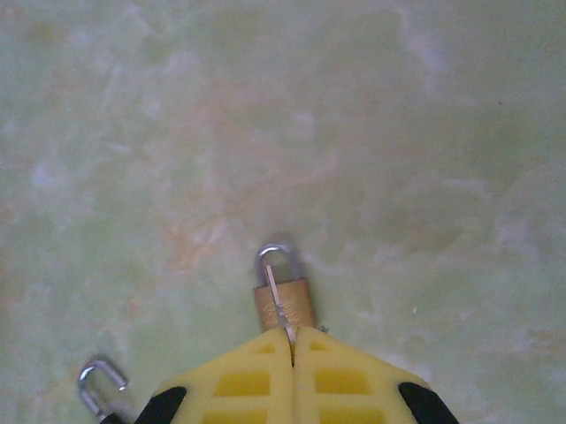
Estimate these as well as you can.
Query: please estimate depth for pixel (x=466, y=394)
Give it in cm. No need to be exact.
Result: 13 cm
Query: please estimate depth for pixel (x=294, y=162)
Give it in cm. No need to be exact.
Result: 16 cm
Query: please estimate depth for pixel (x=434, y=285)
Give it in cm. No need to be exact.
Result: 14 cm
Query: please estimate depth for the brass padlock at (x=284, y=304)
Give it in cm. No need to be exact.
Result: 15 cm
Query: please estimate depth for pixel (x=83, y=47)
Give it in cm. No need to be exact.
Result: 21 cm
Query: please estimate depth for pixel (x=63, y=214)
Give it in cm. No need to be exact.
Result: 21 cm
